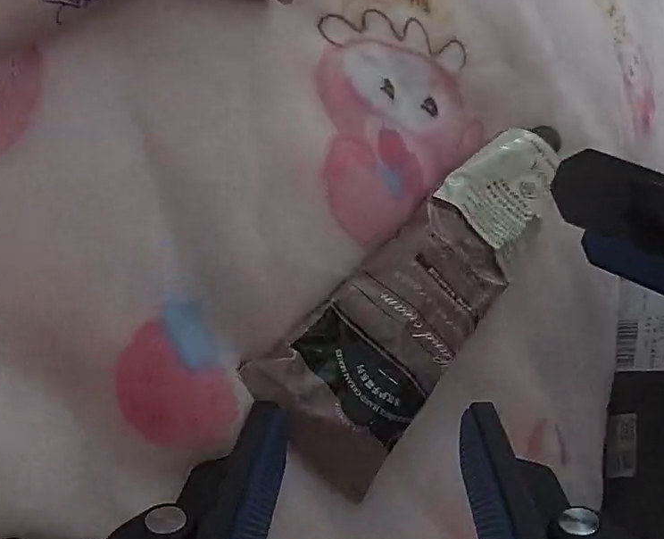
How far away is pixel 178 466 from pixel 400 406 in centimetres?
5.7

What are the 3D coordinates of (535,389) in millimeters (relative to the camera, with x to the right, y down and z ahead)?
(67, 40, 172)

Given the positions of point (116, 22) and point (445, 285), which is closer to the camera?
point (116, 22)

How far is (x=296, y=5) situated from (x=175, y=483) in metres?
0.112

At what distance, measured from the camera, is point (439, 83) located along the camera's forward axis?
0.156m

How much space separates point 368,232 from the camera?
0.135 m

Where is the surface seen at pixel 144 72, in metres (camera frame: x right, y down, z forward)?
(-0.037, -0.039, 0.099)

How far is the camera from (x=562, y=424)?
182 mm

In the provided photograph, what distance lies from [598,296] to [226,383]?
171 millimetres

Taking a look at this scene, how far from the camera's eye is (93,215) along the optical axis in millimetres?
91

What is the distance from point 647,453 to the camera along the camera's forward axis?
0.675 ft

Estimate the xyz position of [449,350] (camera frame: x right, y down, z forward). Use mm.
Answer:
(31, 21, 143)

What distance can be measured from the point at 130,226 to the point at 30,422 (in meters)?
0.039

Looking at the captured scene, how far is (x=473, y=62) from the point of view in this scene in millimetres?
168

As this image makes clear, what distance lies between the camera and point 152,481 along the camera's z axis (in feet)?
0.297

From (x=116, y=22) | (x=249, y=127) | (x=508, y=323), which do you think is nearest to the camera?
(x=116, y=22)

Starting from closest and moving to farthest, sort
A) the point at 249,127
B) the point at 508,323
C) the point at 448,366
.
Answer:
the point at 249,127, the point at 448,366, the point at 508,323

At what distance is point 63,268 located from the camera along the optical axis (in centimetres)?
8.7

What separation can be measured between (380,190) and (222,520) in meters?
0.090

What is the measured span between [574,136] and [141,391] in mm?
191

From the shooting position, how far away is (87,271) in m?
0.089

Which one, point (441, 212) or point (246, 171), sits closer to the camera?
point (246, 171)

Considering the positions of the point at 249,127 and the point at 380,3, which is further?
the point at 380,3
